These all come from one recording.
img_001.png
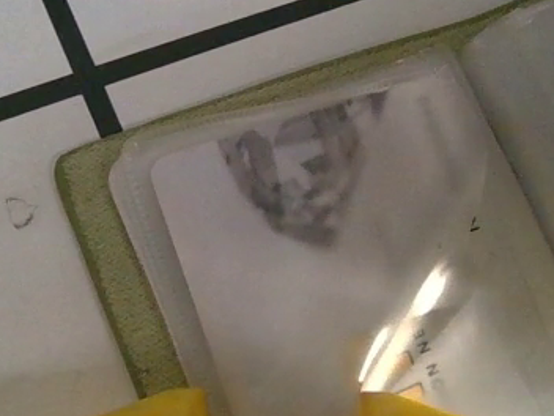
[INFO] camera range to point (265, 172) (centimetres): 10.2
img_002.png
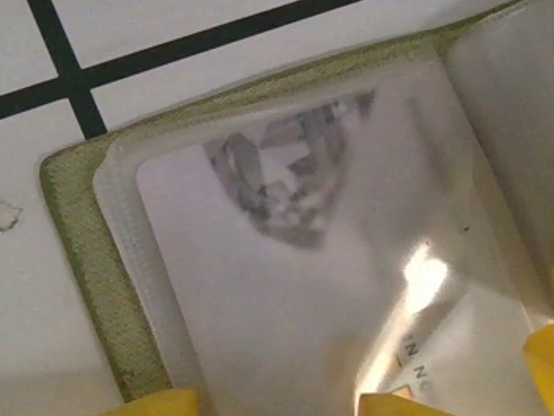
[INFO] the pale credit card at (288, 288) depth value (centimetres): 10.2
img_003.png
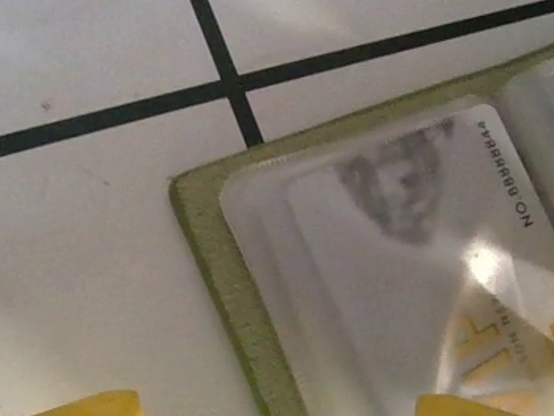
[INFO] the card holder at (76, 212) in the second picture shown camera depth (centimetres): 10.0
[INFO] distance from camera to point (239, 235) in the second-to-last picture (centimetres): 10.2
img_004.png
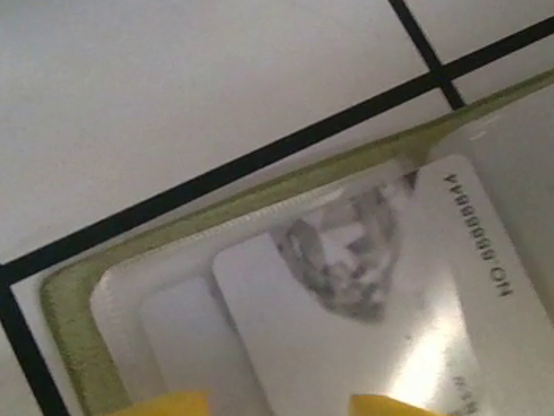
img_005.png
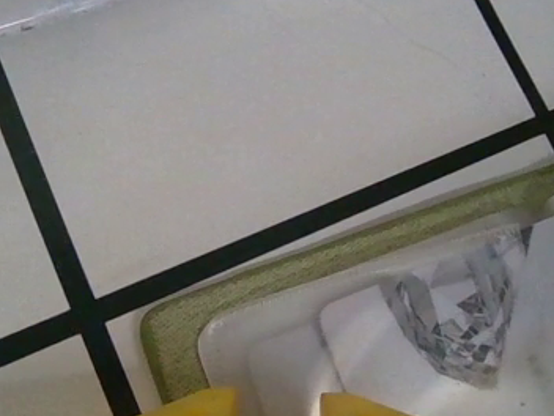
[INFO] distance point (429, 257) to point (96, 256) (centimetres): 5.6
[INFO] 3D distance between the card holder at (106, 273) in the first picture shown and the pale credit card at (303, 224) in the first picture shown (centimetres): 3.2
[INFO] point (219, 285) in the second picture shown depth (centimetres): 10.0
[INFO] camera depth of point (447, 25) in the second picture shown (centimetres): 12.6
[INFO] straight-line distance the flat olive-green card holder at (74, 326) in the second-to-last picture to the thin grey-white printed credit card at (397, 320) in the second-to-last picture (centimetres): 5.7
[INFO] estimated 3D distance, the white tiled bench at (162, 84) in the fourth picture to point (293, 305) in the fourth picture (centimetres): 5.0
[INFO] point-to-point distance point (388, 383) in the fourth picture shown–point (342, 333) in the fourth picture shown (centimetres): 1.2
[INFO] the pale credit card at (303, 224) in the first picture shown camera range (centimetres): 10.1
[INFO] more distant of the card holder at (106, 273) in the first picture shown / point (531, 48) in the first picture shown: point (531, 48) in the first picture shown
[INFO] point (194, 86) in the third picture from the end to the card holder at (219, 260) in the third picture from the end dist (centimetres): 3.6
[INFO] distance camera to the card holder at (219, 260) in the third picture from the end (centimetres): 11.7
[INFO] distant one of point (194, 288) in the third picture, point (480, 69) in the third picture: point (480, 69) in the third picture
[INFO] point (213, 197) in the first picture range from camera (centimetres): 9.9
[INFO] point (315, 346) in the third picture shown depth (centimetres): 11.6
